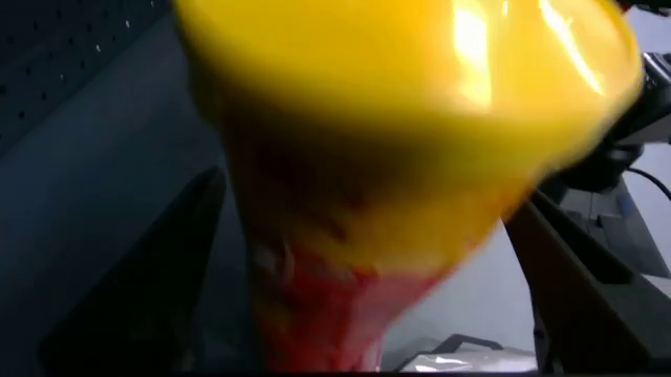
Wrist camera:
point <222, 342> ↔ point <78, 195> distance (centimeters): 16
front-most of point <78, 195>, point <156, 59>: point <78, 195>
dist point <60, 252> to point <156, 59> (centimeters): 23
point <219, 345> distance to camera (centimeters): 20
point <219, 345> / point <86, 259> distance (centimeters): 11
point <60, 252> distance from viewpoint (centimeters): 22
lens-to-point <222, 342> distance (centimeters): 20
